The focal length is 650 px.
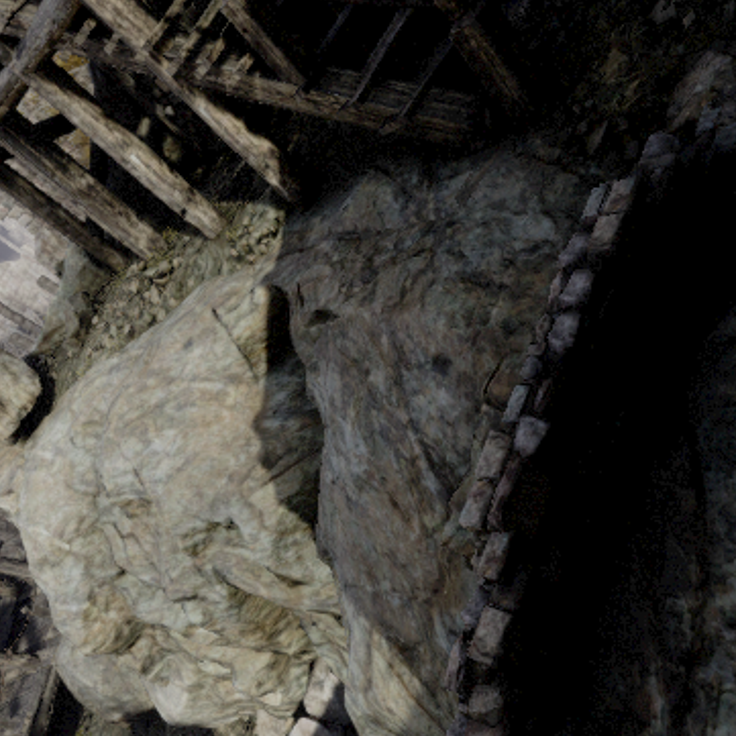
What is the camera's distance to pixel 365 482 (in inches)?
217

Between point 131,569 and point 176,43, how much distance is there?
7.19m

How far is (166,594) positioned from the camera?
30.1 ft

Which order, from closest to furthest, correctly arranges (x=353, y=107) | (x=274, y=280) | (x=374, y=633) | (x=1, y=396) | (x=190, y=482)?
(x=374, y=633), (x=353, y=107), (x=274, y=280), (x=190, y=482), (x=1, y=396)

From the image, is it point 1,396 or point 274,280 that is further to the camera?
point 1,396

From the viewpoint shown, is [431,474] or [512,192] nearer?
[431,474]

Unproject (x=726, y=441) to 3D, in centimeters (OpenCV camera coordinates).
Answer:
(162, 34, 282)

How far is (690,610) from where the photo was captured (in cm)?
257

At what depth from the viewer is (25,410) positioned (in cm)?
1221

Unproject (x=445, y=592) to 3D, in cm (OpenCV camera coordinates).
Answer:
(56, 163, 453)

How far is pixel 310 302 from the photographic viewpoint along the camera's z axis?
699 centimetres

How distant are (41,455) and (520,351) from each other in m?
10.2

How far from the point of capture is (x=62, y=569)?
10.9 metres

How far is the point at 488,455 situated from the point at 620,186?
4.69 ft

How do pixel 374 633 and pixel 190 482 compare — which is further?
pixel 190 482

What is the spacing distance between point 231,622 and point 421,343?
611 cm

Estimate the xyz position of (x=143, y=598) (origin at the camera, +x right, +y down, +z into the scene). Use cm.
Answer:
(-352, 367, 1015)

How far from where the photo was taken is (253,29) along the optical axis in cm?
621

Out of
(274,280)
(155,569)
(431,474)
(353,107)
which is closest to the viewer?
(431,474)

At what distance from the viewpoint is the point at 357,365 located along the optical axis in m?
5.90

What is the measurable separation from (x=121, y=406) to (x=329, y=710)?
5393 millimetres

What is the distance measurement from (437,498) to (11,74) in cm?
773

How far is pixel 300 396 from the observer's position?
25.9 feet
